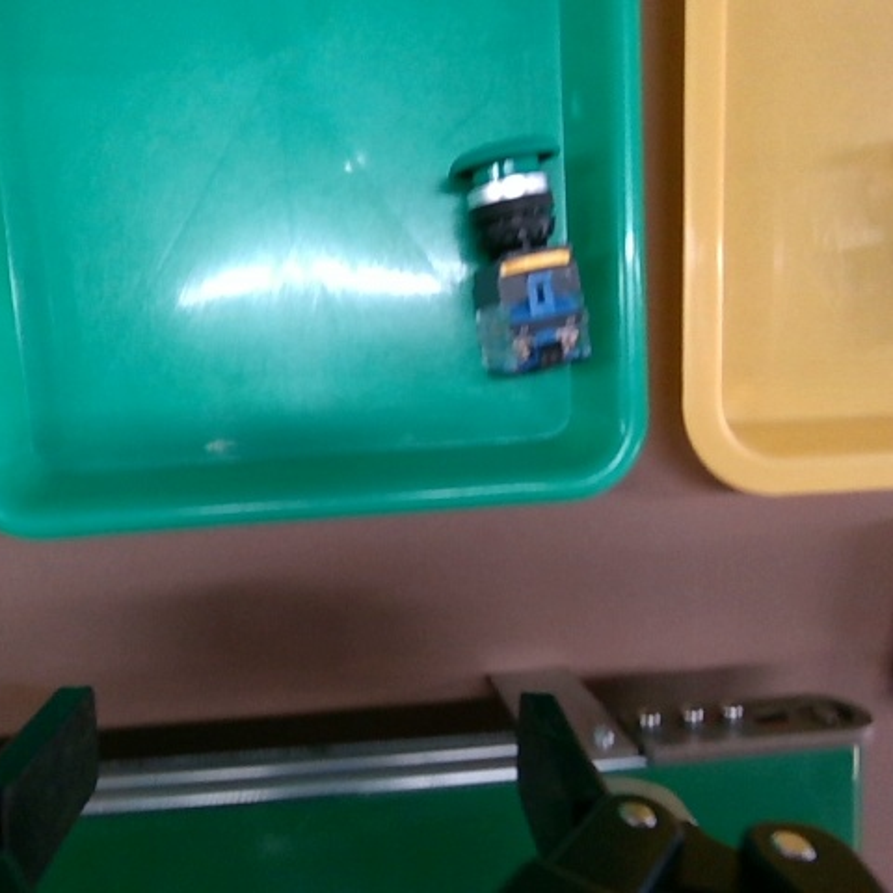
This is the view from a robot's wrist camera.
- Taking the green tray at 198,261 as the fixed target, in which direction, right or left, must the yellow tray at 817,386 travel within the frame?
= left
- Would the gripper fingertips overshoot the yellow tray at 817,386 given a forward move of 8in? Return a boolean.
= true
